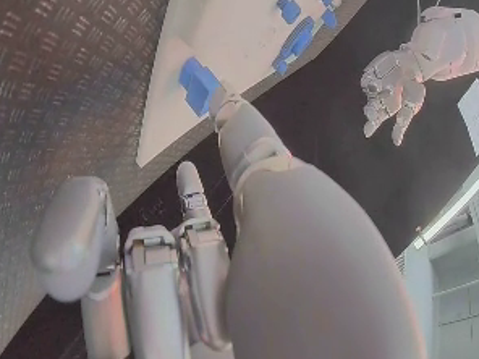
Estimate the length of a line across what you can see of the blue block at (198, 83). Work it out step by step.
Actual span ~ 2.2 cm
Endpoints: (186, 96), (211, 71)
Span in the image = sqrt((211 - 186)**2 + (96 - 71)**2) = 35 px
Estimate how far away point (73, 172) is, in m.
0.106
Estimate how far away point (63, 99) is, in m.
0.069
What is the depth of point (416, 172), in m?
0.993
